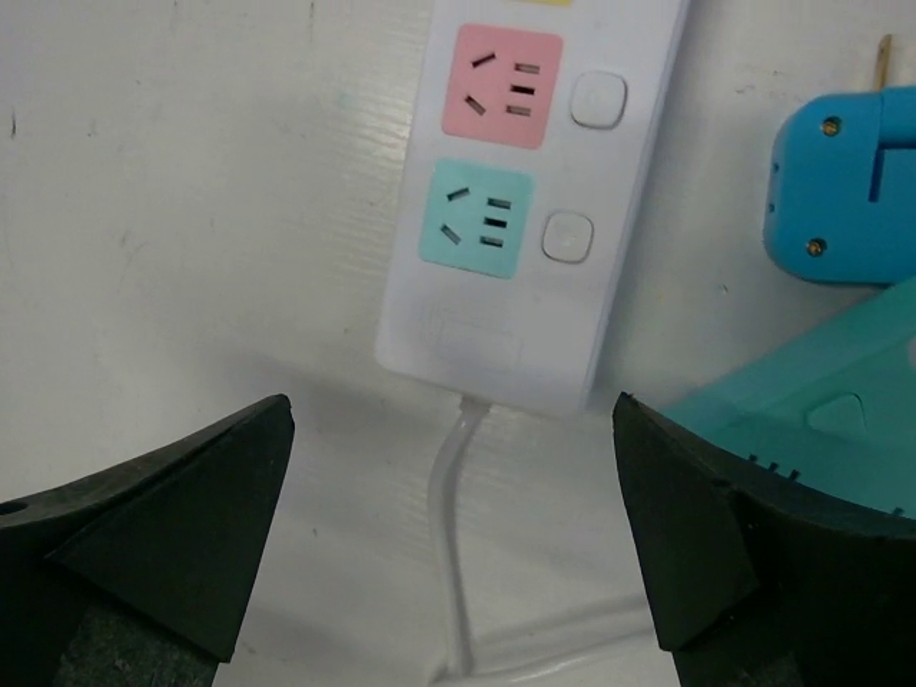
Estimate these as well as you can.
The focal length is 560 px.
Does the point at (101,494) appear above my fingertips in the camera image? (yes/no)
No
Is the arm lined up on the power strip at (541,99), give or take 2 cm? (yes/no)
No
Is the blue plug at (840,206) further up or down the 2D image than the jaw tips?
Up
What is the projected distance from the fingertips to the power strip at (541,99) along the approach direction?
8.6 cm
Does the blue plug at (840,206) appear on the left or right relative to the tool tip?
Right
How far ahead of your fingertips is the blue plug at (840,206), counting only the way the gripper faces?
5.9 cm
